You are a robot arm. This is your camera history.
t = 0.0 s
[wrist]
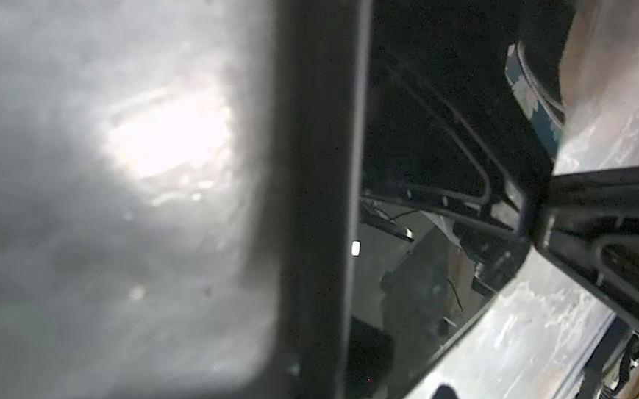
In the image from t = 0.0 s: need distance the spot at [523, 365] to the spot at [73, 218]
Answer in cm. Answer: 20.7
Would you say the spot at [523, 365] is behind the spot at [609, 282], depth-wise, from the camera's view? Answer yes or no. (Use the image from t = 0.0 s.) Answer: Yes
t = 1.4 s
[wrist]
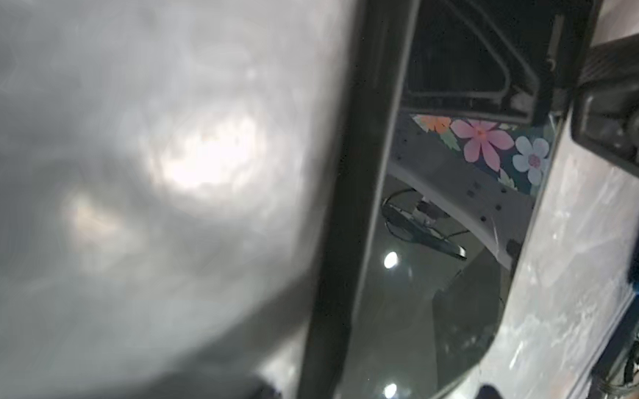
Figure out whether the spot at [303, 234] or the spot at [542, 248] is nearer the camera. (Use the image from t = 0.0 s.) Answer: spot at [303, 234]
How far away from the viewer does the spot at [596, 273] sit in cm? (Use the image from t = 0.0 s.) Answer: 10.9
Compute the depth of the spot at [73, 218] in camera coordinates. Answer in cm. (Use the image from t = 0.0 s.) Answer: 5.5
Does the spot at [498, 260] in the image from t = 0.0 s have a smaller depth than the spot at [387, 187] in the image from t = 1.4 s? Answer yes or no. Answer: No
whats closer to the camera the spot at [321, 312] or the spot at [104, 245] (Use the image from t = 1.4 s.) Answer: spot at [104, 245]
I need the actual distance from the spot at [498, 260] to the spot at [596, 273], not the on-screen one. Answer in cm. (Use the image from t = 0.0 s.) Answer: 2.2
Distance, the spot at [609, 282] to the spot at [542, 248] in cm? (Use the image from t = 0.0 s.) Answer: 1.7
